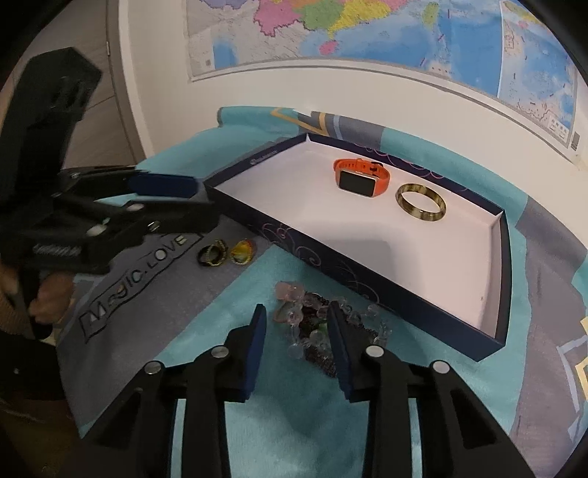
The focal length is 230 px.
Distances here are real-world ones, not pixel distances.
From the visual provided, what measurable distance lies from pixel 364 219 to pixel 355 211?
0.013 metres

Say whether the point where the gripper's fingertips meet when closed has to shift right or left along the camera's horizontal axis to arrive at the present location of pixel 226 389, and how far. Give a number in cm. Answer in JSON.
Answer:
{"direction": "left", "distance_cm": 2.3}

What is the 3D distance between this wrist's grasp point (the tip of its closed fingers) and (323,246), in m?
0.050

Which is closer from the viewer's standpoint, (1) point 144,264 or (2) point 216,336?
(2) point 216,336

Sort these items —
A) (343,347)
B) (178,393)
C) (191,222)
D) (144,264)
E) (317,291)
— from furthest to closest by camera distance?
(144,264)
(317,291)
(191,222)
(343,347)
(178,393)

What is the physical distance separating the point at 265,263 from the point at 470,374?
7.20 inches

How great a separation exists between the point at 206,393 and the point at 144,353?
0.386ft

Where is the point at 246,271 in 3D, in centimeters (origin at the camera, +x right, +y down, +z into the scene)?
(-3.9, 1.3, 17.8)

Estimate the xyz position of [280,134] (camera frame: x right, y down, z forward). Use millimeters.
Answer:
(-30, -242, 411)

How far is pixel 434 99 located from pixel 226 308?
14.61 inches

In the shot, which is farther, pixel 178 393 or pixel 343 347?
pixel 343 347

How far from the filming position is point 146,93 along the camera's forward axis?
744mm

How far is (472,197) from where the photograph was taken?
20.2 centimetres

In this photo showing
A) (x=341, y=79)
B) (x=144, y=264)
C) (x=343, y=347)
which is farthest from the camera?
(x=341, y=79)

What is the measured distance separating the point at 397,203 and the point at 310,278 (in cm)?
13.8

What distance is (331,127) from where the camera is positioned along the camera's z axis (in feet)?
1.143

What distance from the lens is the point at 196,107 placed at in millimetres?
580

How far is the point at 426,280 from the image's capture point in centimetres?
16.1

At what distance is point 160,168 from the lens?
33.2cm

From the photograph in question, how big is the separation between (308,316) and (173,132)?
102.0 cm

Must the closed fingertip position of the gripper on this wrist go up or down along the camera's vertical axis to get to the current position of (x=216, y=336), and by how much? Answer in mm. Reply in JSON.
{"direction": "down", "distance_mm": 20}

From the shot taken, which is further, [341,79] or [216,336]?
[341,79]

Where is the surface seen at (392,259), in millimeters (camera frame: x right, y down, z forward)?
(82, 4, 178)

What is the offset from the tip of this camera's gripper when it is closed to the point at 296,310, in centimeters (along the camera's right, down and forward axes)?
(0.0, -0.1, 1.0)

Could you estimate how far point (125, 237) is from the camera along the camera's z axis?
0.079m

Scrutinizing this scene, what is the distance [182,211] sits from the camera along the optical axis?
0.105 m

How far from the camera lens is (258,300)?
0.160 m
